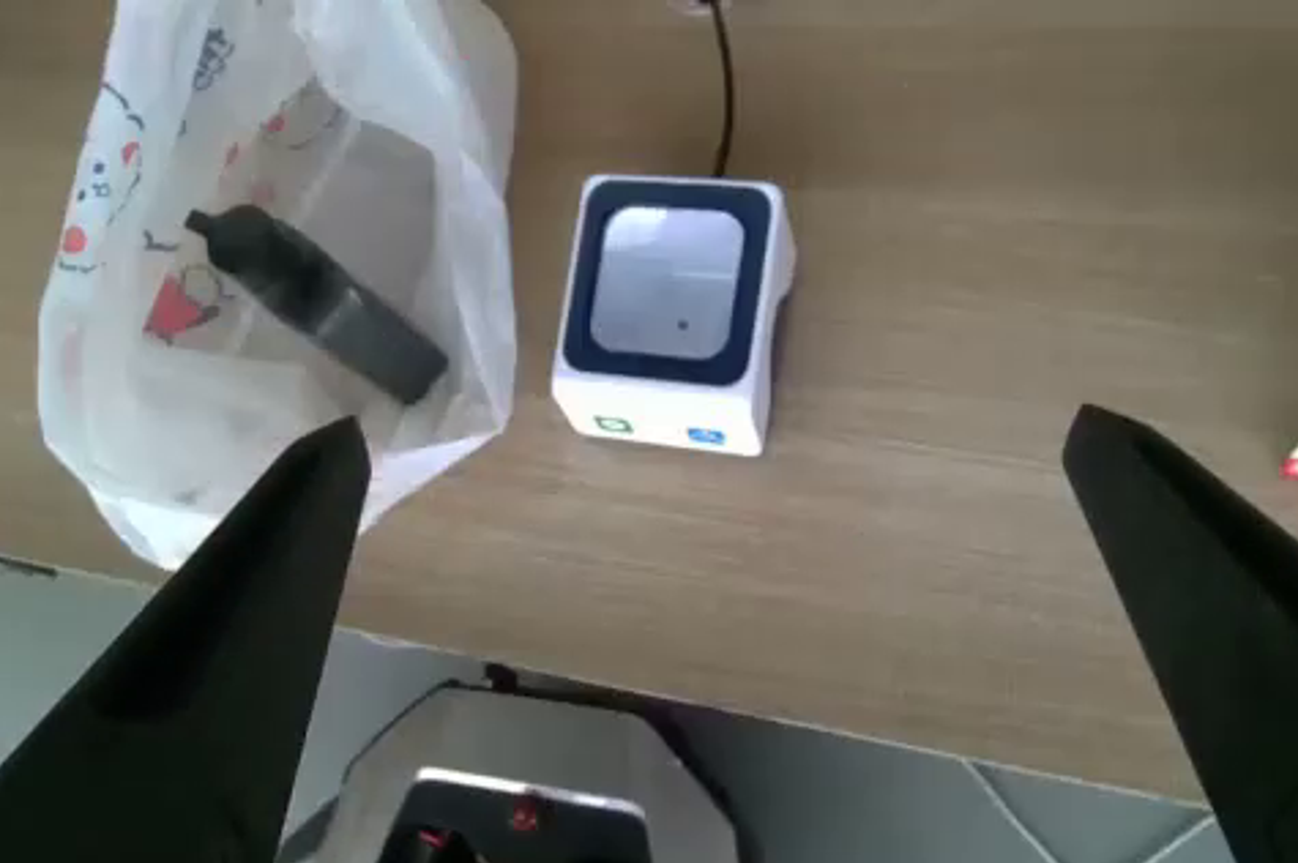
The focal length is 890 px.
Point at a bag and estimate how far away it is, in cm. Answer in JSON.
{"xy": [427, 110], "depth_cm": 43.6}
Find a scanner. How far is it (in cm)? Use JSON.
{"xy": [673, 309], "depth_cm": 39.1}
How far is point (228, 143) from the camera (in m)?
0.498
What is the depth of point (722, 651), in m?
0.411
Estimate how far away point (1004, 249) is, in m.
0.426
